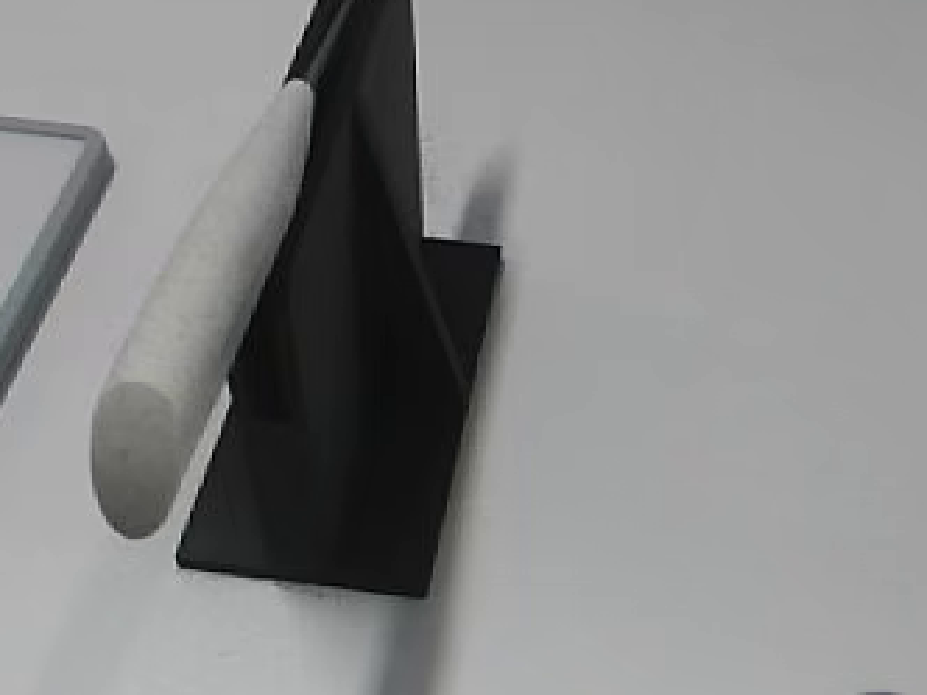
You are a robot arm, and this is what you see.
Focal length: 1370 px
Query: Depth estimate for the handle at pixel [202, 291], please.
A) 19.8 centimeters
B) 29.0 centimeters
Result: B) 29.0 centimeters
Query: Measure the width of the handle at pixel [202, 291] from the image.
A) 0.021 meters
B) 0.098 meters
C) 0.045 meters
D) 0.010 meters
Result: A) 0.021 meters
